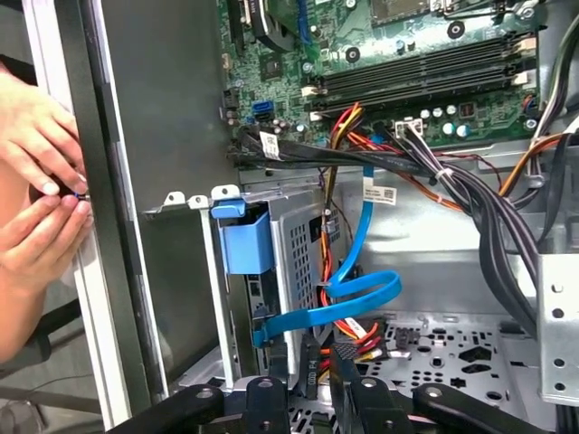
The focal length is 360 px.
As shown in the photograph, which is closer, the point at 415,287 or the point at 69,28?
the point at 69,28

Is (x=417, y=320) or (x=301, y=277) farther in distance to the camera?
(x=417, y=320)

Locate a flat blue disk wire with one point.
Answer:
(364, 305)

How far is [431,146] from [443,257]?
0.305 feet

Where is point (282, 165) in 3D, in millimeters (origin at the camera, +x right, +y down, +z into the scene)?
(-3, -40, 256)

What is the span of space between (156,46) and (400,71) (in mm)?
176

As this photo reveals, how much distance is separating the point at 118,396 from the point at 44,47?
477 mm

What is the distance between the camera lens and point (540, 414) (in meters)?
0.18

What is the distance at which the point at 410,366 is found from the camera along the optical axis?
25.1cm

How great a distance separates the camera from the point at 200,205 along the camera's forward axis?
0.20 m

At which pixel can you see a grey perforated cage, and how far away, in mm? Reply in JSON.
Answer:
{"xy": [300, 237], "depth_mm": 224}

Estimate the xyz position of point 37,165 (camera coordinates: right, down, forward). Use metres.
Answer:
(-0.276, -0.061, 0.393)

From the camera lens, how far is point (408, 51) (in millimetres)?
268

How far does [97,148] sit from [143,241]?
5.7 centimetres

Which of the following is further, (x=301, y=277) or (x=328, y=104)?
(x=328, y=104)

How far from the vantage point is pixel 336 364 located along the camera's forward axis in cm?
13.3

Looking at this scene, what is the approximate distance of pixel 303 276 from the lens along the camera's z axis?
22.6 centimetres

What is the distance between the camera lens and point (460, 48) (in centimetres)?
25.0

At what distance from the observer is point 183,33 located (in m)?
0.28
